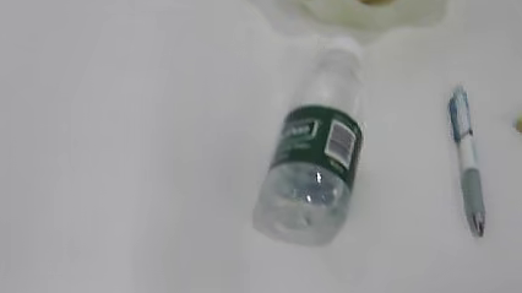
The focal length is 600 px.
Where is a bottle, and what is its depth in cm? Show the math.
Location: (303, 204)
Edges: (283, 128), (359, 154)
Size in pixels = sqrt((359 - 283)^2 + (154 - 128)^2) = 80 px
Real size: about 5.4 cm
Depth = focal length * real size / size in pixels = 600 * 5.4 / 80 = 40.5 cm
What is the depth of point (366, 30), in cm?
53.7
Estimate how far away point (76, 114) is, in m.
0.485
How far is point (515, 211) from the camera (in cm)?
42.2
